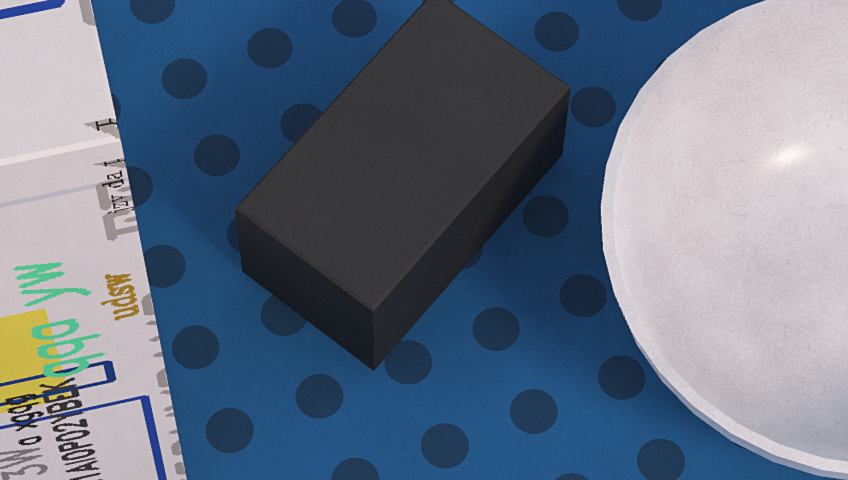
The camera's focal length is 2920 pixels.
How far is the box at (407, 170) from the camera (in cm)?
75.5
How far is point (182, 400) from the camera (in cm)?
75.2
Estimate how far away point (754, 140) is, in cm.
76.8
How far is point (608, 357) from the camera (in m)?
0.758
